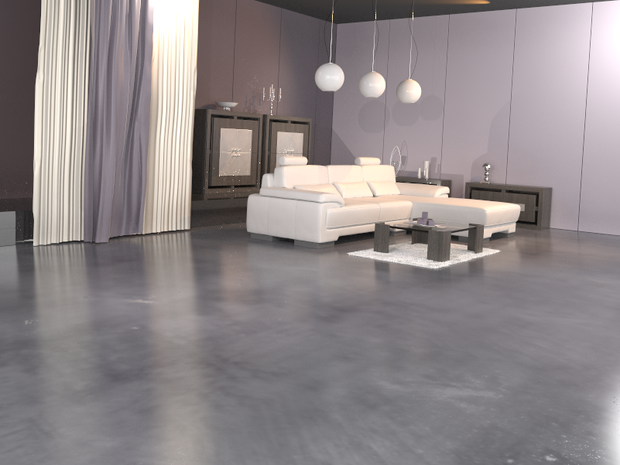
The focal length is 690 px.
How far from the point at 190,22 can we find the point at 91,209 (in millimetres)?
2304

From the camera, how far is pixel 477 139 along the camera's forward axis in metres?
9.95

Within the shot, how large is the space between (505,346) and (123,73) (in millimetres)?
4308

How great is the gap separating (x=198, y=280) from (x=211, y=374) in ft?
6.40

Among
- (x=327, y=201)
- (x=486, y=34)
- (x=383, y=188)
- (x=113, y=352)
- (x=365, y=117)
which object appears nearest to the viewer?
(x=113, y=352)

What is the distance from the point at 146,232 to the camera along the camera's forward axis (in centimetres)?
693

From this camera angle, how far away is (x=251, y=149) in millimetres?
9203

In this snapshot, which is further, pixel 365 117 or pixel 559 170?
pixel 365 117

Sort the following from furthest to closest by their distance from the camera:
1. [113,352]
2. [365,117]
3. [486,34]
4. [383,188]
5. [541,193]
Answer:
1. [365,117]
2. [486,34]
3. [541,193]
4. [383,188]
5. [113,352]

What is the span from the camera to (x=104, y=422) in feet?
8.02

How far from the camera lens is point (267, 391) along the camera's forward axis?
9.30 feet

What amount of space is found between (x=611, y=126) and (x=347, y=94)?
408 cm

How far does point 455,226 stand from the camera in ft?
21.9

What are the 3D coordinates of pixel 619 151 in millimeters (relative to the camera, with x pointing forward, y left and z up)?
(8864, -3944, 1043)

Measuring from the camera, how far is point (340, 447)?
7.77ft

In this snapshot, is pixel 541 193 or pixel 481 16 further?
pixel 481 16

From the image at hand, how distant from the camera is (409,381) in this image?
305 cm

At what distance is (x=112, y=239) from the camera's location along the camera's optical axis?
21.4ft

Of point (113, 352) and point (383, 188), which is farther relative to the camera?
point (383, 188)

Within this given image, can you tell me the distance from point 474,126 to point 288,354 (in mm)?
7401

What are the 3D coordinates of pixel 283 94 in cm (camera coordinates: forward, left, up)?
(1027, 40, 209)

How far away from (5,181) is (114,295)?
3.27 meters

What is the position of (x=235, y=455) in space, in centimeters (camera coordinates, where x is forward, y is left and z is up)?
(226, 24, -71)
